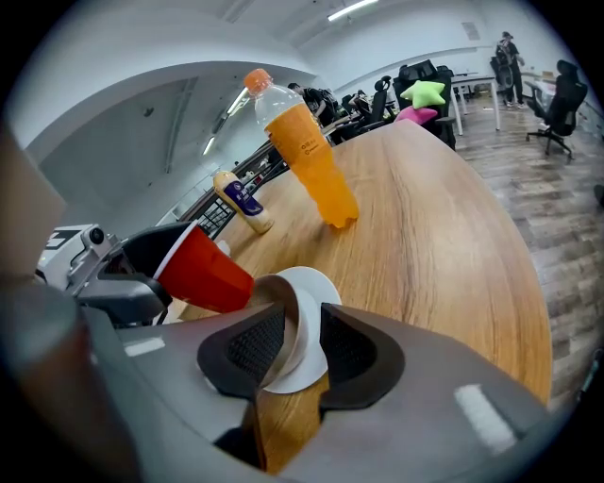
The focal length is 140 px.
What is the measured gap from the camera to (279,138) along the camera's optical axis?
0.462 ft

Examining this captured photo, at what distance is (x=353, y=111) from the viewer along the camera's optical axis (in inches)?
138.57

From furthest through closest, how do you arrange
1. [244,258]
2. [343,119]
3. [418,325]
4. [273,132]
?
[343,119], [244,258], [273,132], [418,325]

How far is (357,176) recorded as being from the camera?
314mm

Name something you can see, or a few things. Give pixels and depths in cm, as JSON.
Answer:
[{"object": "orange drink bottle", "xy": [307, 157], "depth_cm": 15.3}]

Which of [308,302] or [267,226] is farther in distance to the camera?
[267,226]

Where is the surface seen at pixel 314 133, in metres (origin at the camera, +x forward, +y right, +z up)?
(0.143, 0.014, 0.116)

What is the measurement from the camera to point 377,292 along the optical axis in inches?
5.08

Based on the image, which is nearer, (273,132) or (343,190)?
(273,132)

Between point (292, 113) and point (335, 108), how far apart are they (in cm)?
273.3

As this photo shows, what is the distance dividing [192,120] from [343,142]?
17.172ft

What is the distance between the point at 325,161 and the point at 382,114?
170.5cm

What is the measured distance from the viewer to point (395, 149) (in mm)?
303

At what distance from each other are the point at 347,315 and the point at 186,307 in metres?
0.431

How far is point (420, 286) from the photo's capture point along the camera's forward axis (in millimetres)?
108

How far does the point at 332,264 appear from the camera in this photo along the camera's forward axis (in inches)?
7.39

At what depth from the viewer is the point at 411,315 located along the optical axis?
9.6 cm

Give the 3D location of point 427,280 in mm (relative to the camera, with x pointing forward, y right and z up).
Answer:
(107, 118, -43)
